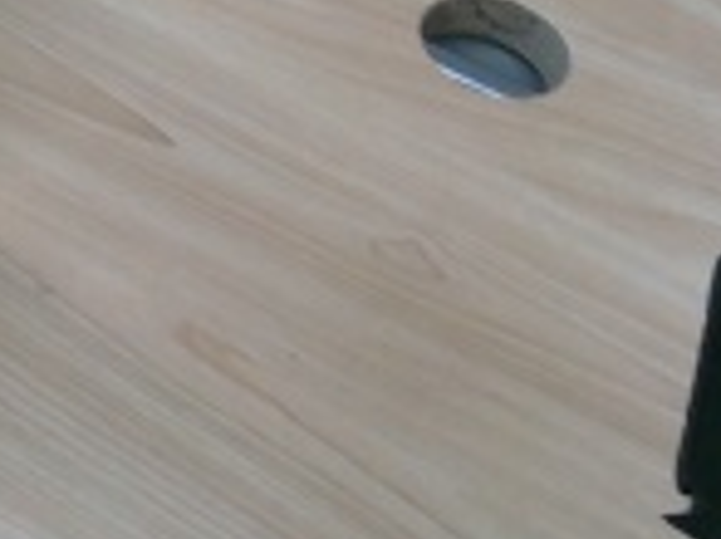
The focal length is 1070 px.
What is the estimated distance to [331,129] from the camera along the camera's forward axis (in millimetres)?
322

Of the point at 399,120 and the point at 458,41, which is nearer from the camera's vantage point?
the point at 399,120

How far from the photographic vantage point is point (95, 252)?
0.898 ft

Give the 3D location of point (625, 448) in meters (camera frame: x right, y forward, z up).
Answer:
(0.062, 0.282, -0.043)

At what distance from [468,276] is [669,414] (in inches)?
2.34

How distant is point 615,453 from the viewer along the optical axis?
0.281 m

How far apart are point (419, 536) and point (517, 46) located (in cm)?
18.4

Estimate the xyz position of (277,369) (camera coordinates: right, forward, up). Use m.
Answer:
(-0.021, 0.268, -0.025)

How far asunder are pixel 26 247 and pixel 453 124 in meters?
0.137

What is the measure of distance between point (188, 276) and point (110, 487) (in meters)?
0.063

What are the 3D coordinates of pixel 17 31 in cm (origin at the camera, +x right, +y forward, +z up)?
(-10.5, 31.3, 7.4)

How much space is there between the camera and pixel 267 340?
0.273 metres

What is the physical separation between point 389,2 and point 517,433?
15.8 cm

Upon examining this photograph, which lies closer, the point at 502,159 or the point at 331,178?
the point at 331,178

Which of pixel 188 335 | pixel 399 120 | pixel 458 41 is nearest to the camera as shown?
pixel 188 335

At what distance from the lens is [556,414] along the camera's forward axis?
0.283m

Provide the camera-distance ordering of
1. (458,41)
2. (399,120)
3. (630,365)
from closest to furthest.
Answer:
(630,365) → (399,120) → (458,41)

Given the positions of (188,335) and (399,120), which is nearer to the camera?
(188,335)

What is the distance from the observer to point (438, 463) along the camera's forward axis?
26.6cm

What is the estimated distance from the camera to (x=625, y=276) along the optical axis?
0.317 metres

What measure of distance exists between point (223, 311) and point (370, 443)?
4.9 centimetres

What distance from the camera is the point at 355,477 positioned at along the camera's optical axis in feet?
0.843

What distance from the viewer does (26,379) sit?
0.810 feet
